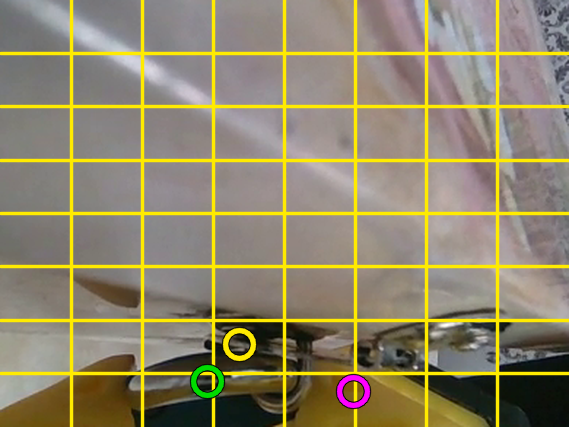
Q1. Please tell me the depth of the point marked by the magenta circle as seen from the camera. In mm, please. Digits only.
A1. 80

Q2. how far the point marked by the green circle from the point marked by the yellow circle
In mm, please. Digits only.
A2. 9

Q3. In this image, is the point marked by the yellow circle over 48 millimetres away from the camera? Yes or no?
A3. Yes.

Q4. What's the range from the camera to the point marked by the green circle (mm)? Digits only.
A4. 78

